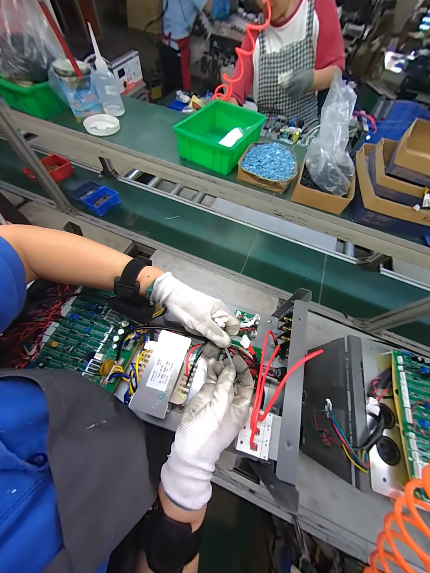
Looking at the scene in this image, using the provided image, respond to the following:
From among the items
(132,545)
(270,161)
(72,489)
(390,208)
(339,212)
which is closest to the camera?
(72,489)

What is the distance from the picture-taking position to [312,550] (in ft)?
2.180

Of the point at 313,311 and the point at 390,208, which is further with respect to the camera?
the point at 313,311

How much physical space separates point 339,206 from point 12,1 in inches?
37.48

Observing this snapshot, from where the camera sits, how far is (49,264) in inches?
9.34

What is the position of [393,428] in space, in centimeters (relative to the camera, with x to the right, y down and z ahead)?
(34.4, 27.3, 36.0)

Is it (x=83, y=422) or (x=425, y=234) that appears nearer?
(x=83, y=422)

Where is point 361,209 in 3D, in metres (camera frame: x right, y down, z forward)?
(0.345, -0.182, 0.439)

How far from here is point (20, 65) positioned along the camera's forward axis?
525mm

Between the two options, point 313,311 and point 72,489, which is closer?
point 72,489

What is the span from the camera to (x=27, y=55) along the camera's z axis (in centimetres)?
51.3

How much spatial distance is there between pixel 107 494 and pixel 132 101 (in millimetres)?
1028

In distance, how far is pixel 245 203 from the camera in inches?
21.52

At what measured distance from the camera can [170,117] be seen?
0.656 metres

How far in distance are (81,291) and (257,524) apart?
152.4cm

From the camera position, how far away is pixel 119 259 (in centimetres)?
26.2

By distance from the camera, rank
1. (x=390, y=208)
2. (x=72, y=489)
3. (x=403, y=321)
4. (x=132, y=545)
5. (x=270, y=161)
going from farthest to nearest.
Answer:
(x=403, y=321), (x=270, y=161), (x=390, y=208), (x=132, y=545), (x=72, y=489)

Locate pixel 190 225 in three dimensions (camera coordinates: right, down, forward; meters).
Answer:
(-0.131, -0.325, 0.987)

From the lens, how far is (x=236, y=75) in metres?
0.889

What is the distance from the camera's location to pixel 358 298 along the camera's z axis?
84.8 cm

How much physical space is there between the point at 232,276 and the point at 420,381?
2.042 feet

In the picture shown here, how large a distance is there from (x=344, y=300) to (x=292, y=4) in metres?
1.261

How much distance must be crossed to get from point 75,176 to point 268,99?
117.6cm
